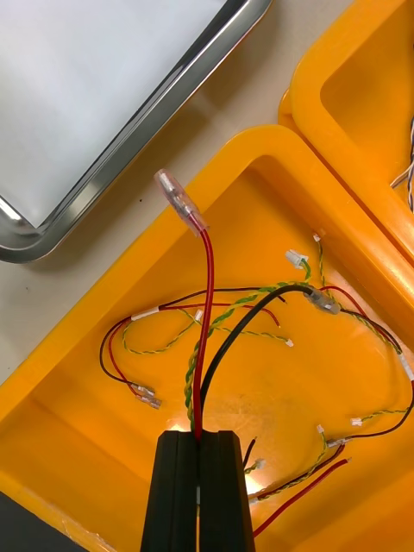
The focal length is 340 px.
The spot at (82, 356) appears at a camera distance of 0.282 metres.
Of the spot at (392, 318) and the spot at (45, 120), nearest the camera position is the spot at (45, 120).
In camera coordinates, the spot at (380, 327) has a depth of 0.267 metres.
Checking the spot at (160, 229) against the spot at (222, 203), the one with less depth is the spot at (160, 229).
